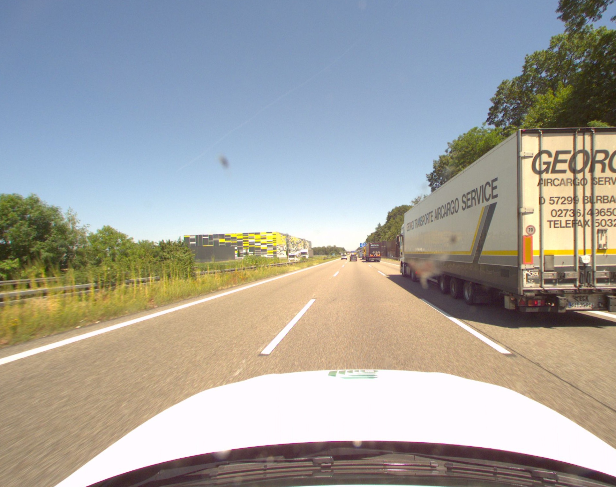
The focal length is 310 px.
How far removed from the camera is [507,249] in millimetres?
6089

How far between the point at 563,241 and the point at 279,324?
18.5 feet

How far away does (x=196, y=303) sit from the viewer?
1070cm

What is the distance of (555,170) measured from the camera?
4854 mm

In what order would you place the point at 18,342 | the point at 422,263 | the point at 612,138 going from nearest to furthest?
the point at 612,138 → the point at 18,342 → the point at 422,263

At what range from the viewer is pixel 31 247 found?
3463cm

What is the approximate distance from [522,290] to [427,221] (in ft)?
25.9

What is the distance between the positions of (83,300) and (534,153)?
439 inches

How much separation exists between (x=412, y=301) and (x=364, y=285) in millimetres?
5152

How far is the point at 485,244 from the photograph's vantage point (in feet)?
23.5

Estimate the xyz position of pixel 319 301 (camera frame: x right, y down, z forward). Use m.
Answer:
(0.46, 1.88, 10.13)

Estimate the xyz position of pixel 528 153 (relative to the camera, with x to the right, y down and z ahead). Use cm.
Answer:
(409, -165, 526)

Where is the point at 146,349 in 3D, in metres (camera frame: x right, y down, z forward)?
(-2.60, 1.74, 5.48)

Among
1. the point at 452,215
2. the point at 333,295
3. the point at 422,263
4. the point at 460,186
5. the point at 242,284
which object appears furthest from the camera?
the point at 242,284

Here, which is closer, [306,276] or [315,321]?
[315,321]

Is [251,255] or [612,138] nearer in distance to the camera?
[612,138]

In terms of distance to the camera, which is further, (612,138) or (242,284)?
(242,284)

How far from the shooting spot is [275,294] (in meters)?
12.4

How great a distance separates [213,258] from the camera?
1893cm

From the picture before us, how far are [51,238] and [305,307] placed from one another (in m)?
36.6

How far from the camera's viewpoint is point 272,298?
11210 millimetres

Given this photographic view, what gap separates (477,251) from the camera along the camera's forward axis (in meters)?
7.67

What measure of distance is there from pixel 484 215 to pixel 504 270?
1685mm
